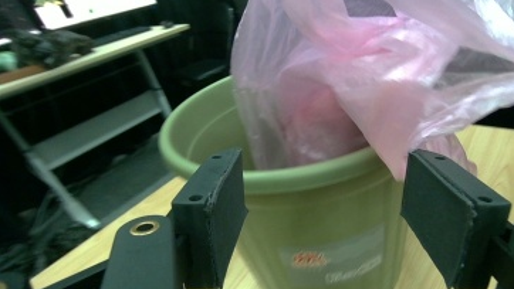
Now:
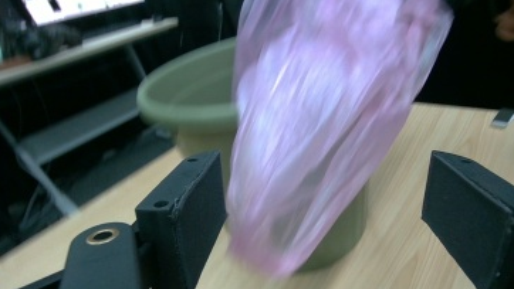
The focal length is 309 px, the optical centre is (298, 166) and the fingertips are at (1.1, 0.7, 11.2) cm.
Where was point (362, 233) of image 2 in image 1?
[398, 275]
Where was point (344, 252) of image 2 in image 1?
out of view
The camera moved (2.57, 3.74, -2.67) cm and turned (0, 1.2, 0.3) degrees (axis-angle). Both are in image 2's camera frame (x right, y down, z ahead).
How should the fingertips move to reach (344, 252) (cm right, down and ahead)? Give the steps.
In image 1: out of view, so can't triangulate
Estimated depth ≈ 31.9 cm
Right of the camera = (x - centre x) * depth / focal length = (344 - 298) * 31.9 / 309 = 4.7 cm
Down from the camera = (y - centre y) * depth / focal length = (252 - 166) * 31.9 / 309 = 8.9 cm
From the fingertips = (right, down, depth) - fingertips = (4.7, 8.9, 31.9) - (1.1, 0.7, 11.2) = (3.6, 8.2, 20.7) cm
Between the fingers? no
